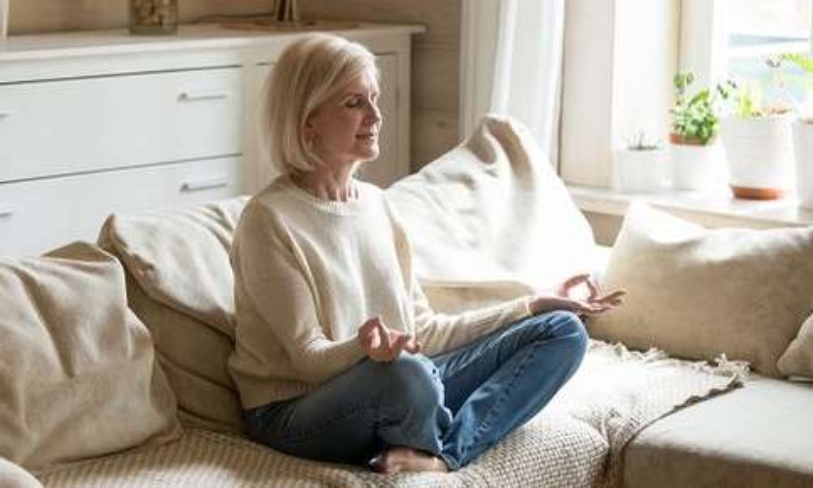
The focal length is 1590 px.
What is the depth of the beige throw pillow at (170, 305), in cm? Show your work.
Opposite edges: (225, 199), (219, 430)
Actual span ≈ 39.1 cm
Apparent span = √((225 − 219)² + (430 − 199)²) = 231 px
Depth = focal length × actual span ÷ apparent span = 1590 × 39.1 ÷ 231 = 269.1 cm
